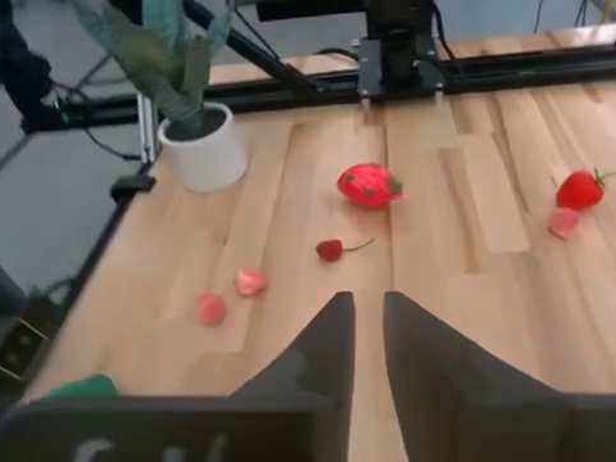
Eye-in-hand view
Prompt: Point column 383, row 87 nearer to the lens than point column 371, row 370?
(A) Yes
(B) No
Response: (B) No

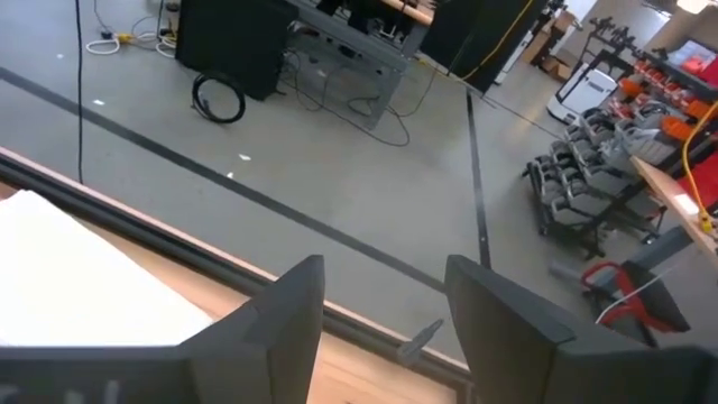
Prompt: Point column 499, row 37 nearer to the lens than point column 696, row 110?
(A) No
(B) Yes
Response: (A) No

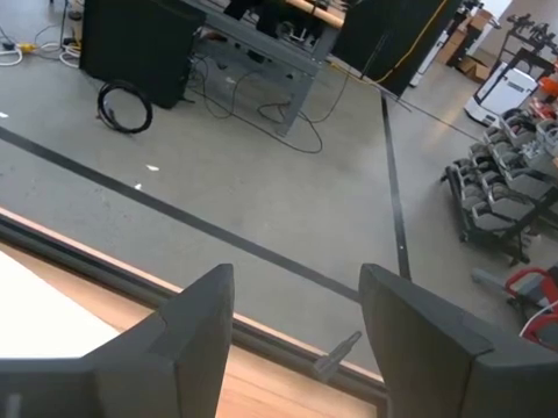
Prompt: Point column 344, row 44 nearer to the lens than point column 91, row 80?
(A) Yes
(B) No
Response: (B) No

